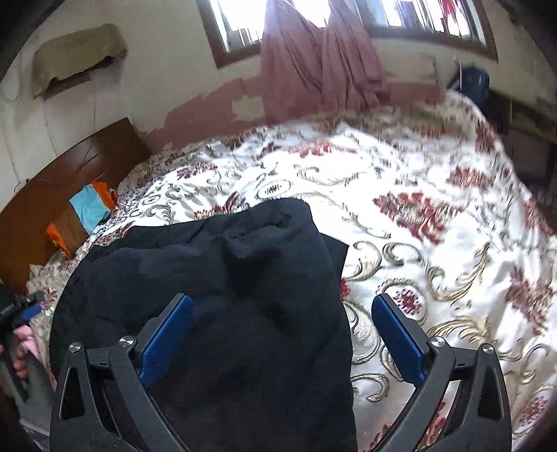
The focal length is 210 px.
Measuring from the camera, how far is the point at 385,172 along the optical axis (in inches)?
16.63

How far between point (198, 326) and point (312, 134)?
2.688 ft

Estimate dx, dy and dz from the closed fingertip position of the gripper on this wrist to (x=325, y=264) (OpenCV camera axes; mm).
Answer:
(32, -15, 25)

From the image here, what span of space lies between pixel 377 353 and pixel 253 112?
4.270 ft

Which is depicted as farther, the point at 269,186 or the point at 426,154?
the point at 426,154

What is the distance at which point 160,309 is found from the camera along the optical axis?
0.143 metres

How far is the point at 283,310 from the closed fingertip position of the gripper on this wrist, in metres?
0.012

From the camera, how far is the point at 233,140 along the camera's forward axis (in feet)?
3.052

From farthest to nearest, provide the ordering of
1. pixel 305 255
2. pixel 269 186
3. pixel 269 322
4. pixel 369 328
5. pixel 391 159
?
pixel 391 159
pixel 269 186
pixel 369 328
pixel 305 255
pixel 269 322

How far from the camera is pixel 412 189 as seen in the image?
0.383 meters

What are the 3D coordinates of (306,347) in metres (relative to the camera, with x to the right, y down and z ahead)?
(0.016, 0.066, 0.113)

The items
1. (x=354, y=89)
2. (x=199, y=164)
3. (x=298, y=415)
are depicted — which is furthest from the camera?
(x=354, y=89)

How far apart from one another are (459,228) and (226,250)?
349 millimetres

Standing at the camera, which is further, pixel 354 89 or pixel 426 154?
pixel 354 89

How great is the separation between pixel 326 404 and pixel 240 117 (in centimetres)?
137.2

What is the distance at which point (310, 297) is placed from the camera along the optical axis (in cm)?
13.3

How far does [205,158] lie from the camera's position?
3.157ft

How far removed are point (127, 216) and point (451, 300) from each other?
76.2cm

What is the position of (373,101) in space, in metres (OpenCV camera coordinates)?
(0.471, -0.682, 0.855)

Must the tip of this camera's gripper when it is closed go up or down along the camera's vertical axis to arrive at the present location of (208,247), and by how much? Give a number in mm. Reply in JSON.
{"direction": "up", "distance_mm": 26}

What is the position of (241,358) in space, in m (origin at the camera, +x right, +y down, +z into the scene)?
(-0.024, 0.078, 0.118)

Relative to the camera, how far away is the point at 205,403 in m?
0.100

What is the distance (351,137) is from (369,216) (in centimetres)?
38.1

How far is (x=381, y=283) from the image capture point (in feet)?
0.722

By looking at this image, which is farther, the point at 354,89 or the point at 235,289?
the point at 354,89

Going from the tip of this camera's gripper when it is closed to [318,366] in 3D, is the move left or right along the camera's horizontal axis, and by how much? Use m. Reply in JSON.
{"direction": "right", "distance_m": 0.021}

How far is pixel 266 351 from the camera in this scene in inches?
4.62
